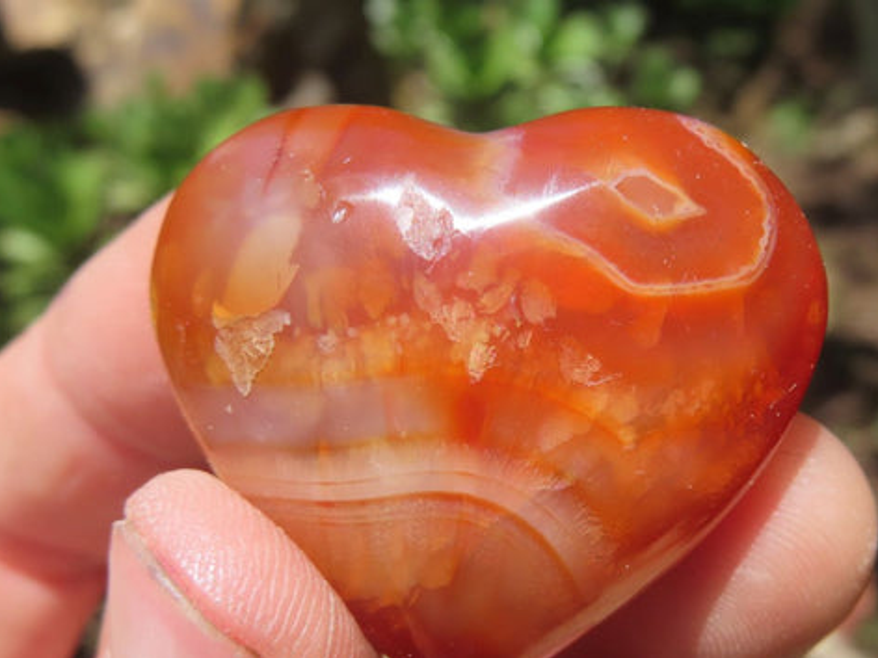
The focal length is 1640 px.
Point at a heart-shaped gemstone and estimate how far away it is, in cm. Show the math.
Pixel: (488, 357)
Opposite edges: (164, 352), (811, 368)
Apparent span = √((811 - 164)² + (368 - 352)²) = 647 px
Actual span ≈ 4.3 cm
Distance = focal length × actual span / apparent span = 1640 × 4.3 / 647 = 10.9 cm
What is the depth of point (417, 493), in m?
0.109
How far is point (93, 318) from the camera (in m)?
0.136
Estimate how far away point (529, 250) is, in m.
0.108
